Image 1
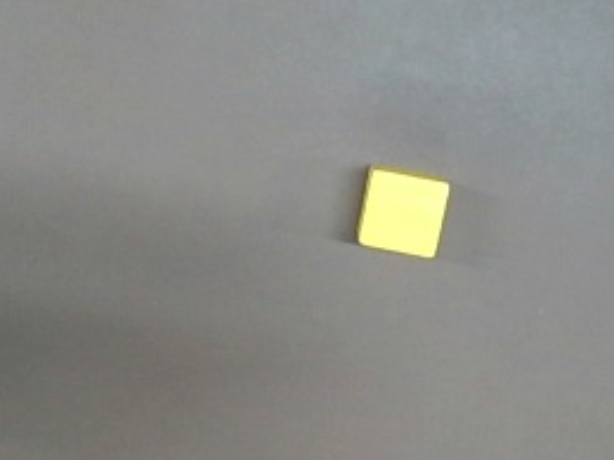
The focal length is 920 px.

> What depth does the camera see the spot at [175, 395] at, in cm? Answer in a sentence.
I'd estimate 65.2 cm.
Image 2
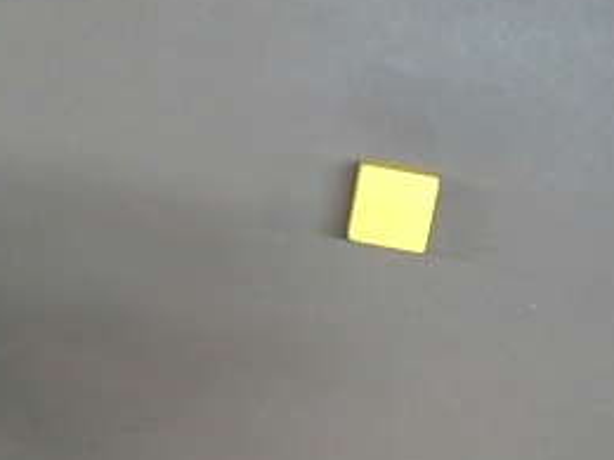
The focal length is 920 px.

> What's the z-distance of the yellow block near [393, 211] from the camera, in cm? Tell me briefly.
57.7 cm, roughly.
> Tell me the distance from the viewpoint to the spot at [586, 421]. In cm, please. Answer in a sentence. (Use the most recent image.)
I'd say 63.8 cm.
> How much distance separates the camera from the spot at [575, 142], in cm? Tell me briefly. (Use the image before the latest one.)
61.3 cm, roughly.
